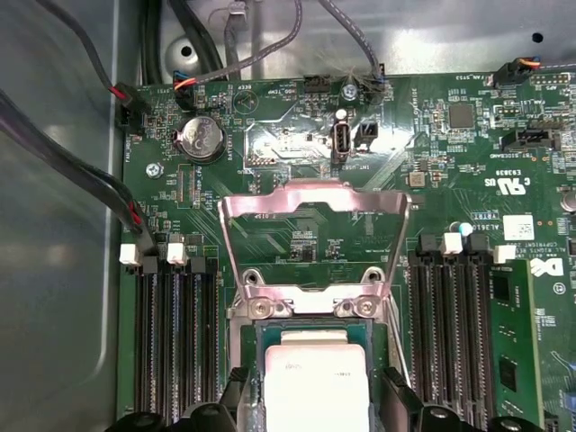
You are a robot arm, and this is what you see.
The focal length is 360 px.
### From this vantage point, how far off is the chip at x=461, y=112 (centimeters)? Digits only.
16.7

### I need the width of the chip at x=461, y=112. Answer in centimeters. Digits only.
1.1

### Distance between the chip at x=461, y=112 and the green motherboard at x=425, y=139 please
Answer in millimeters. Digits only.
21

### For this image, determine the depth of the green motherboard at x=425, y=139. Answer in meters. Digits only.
0.167

